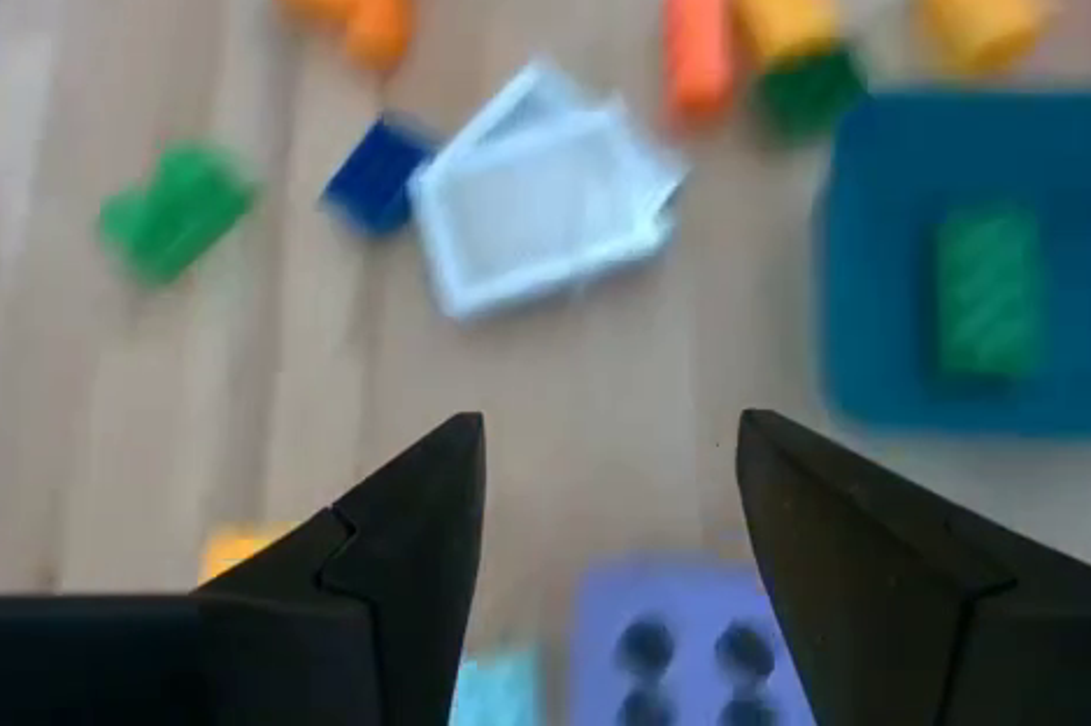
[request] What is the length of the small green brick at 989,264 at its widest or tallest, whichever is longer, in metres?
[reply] Estimated 0.070 m.
